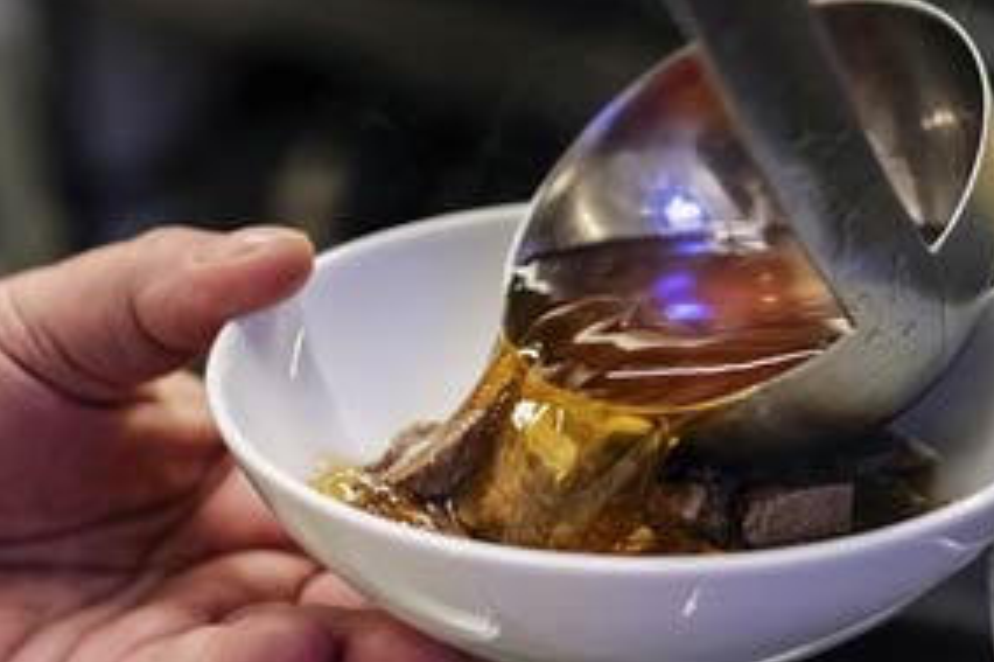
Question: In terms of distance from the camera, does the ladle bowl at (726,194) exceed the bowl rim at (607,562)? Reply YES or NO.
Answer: YES

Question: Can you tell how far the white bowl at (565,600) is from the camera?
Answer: approximately 59.5cm

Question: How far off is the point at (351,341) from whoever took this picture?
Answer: approximately 71.8cm

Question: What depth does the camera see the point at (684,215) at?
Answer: approximately 69.7cm

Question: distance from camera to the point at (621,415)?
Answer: approximately 64.6cm

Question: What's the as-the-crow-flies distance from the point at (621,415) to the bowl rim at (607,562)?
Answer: approximately 6.3cm

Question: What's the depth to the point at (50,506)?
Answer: approximately 80.6cm

